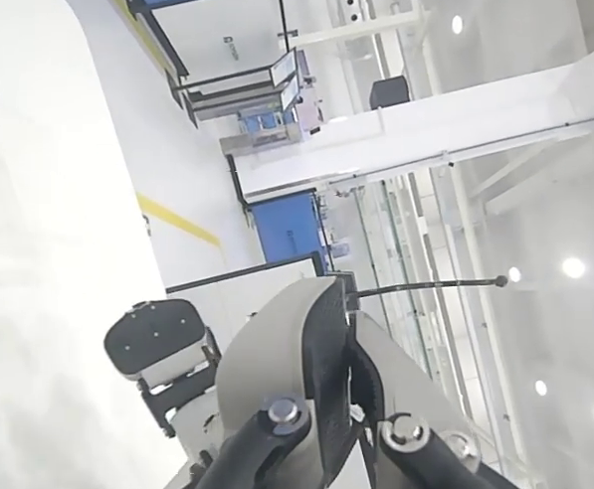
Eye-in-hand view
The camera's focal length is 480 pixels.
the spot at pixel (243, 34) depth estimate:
344.6 cm.
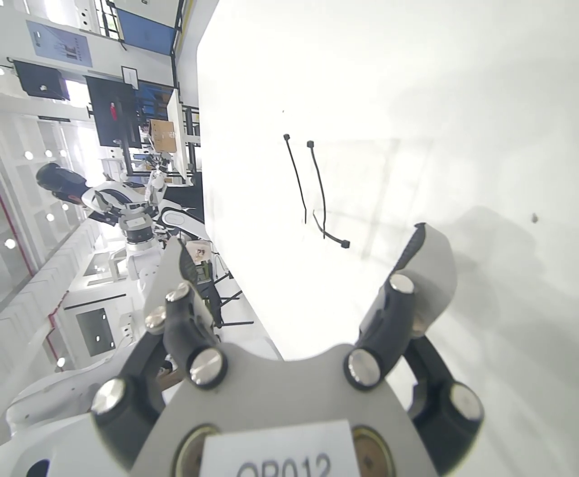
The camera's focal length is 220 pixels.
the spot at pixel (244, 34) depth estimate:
31.7 cm.
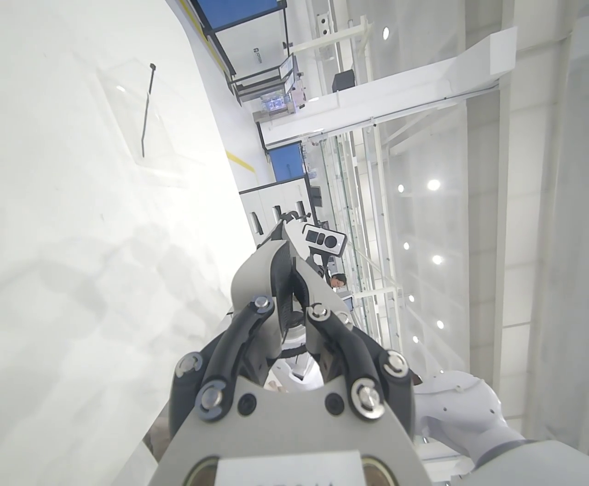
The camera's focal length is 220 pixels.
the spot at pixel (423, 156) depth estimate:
330.8 cm.
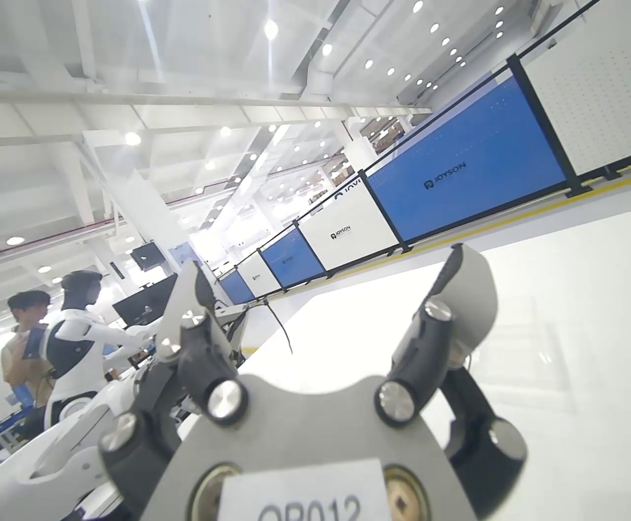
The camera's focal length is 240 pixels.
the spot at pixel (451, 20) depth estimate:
784.7 cm.
